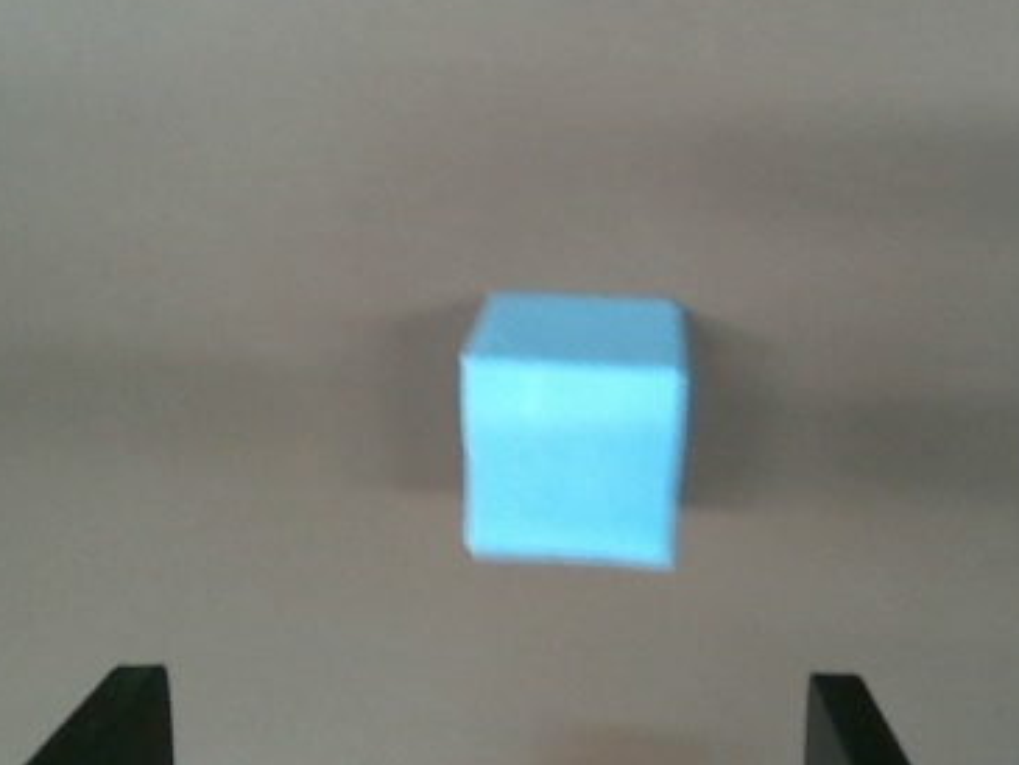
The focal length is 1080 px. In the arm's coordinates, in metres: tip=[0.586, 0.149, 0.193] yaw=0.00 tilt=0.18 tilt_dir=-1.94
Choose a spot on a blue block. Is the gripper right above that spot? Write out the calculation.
Blue block: pixel (573, 397)
Where the gripper would land: (560, 376)
Error right in the picture ≈ 0.004 m
Error up in the picture ≈ -0.006 m
Picture right, in the arm's axes = (cos(yaw), sin(yaw)) = (cos(0.00), sin(0.00)) = (1.000, 0.000)
Picture up, in the arm's axes = (-sin(yaw), cos(yaw)) = (0.000, 1.000)
Move = error right · picture right + error up · picture up = 0.004 · (1.000, 0.000) + (-0.006) · (0.000, 1.000) = (0.004, -0.006) m
Target = tip + move = (0.586, 0.149) + (0.004, -0.006) = (0.590, 0.143) m
Distance to move = √(0.004² + (-0.006)²) = 0.007 m
Lined up (within 0.02 m)? 0.007 < 0.02, so yes
